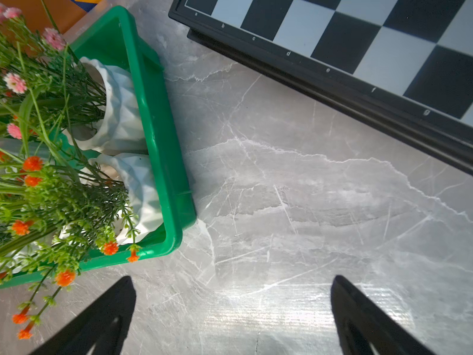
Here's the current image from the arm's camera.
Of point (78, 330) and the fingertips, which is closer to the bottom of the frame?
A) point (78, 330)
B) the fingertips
A

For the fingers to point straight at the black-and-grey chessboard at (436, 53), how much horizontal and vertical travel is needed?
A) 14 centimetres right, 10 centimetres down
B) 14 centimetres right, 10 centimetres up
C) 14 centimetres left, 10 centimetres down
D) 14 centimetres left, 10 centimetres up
B

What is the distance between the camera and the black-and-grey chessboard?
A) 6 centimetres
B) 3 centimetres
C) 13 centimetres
C

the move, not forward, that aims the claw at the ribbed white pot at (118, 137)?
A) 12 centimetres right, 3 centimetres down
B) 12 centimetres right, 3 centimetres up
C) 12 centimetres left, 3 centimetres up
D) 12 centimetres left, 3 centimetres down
C

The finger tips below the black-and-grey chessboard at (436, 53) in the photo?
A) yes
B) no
A

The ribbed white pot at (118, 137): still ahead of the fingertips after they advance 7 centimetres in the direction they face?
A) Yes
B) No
A

